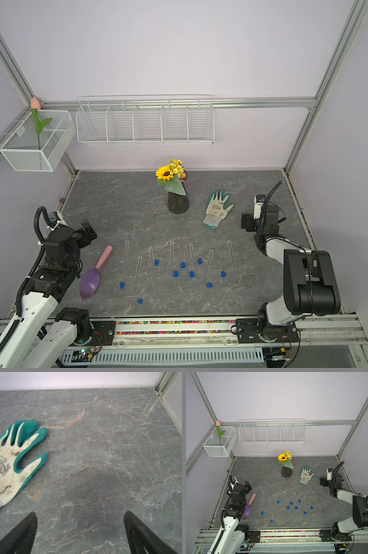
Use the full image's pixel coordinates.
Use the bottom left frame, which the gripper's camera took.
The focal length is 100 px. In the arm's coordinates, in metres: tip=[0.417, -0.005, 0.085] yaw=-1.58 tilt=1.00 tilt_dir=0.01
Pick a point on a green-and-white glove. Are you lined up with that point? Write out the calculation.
Green-and-white glove: at (1, 466)
Spot straight below the gripper: (81, 521)
Error right in the picture: about -0.144 m
Error up in the picture: about 0.079 m
Picture right, in the arm's axes = (cos(yaw), sin(yaw)) = (cos(-1.58), sin(-1.58)) = (-0.009, -1.000)
Picture up, in the arm's axes = (-sin(yaw), cos(yaw)) = (1.000, -0.009)
Move = error right * picture right + error up * picture up = -0.144 * (-0.009, -1.000) + 0.079 * (1.000, -0.009) = (0.080, 0.143) m
Goal = tip + move = (0.417, -0.005) + (0.080, 0.143) = (0.497, 0.138) m
Length of the move = sqrt(0.080^2 + 0.143^2) = 0.164 m
Lined up (within 0.02 m)? 0.164 >= 0.02, so no
